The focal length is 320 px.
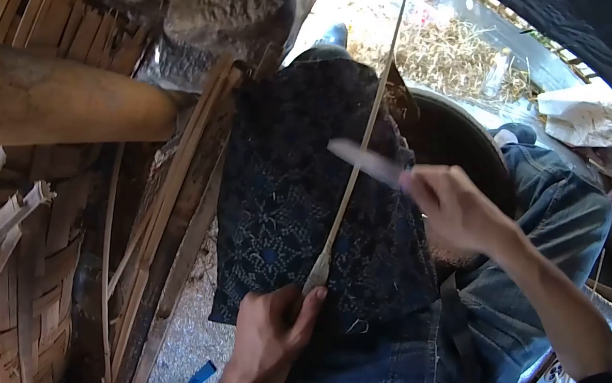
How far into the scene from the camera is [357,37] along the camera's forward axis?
2.999 ft

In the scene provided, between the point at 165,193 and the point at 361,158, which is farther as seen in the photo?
the point at 165,193

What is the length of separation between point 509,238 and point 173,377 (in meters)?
0.626

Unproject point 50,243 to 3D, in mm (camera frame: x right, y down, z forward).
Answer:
(-353, 85, 332)

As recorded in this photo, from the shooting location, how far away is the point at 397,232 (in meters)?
0.351

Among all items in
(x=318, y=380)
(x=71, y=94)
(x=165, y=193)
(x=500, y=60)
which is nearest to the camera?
(x=71, y=94)

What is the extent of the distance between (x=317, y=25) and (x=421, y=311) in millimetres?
912

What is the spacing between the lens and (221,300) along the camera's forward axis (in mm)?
362

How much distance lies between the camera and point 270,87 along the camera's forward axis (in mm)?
373

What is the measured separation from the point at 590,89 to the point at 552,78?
0.187 meters

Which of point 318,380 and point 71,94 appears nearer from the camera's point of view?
point 71,94

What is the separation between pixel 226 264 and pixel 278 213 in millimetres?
95

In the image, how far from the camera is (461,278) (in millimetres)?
419

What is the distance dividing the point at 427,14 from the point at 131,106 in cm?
96.5

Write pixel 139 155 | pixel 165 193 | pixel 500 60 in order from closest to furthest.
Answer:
1. pixel 165 193
2. pixel 139 155
3. pixel 500 60

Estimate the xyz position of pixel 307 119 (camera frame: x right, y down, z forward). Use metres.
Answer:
(0.001, -0.080, 0.348)

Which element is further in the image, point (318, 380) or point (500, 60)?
point (500, 60)

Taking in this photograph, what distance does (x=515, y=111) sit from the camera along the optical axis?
36.53 inches

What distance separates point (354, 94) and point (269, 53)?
0.136 meters

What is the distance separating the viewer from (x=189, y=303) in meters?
0.502

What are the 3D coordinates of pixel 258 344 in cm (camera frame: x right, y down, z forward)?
(-4.4, 15.1, 28.5)

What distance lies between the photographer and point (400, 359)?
29.0 cm

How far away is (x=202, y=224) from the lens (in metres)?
0.473
